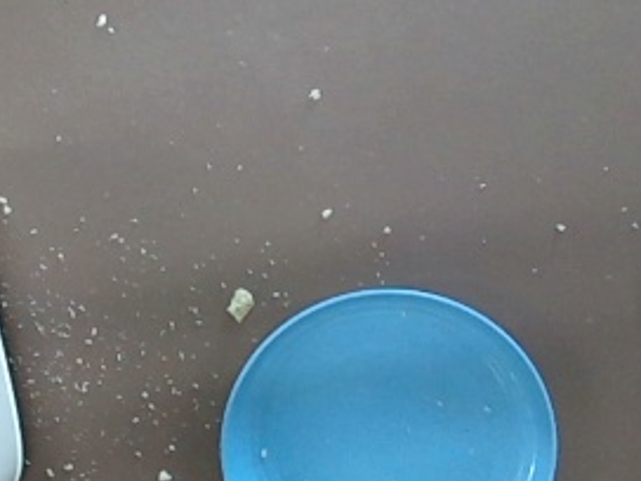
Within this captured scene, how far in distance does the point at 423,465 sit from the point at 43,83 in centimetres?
32.5

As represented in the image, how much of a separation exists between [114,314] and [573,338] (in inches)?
10.92

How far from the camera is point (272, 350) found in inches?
21.24

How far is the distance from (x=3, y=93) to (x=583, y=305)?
1.202ft

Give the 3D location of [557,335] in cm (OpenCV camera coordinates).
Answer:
(14.0, 5.8, 55.8)

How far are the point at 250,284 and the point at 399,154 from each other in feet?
0.382

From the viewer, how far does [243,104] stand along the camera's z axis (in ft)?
1.761

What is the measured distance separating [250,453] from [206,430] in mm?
33

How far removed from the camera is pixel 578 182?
547 mm

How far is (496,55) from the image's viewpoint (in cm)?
53.6

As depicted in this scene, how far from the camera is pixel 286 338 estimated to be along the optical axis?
0.539 m

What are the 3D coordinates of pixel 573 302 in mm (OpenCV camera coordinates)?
(149, 38, 556)

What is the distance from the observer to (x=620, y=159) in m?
0.545

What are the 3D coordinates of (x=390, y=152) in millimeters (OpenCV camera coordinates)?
(39, -51, 542)

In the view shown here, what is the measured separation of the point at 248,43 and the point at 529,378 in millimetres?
253

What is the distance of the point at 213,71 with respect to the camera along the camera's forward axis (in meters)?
0.534

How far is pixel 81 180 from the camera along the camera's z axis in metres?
0.540

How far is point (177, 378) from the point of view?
1.830 ft
